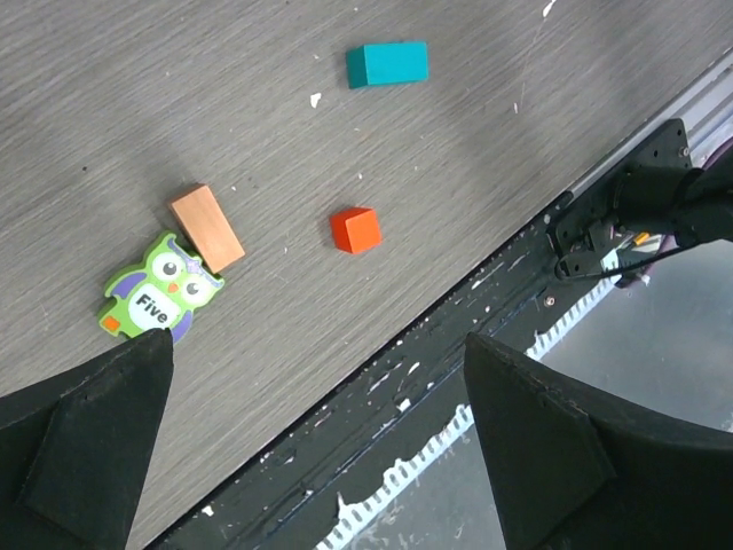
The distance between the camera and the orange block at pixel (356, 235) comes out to 345 millimetres.
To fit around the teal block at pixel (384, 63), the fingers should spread 25 millimetres.
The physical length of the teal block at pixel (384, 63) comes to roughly 55 millimetres.
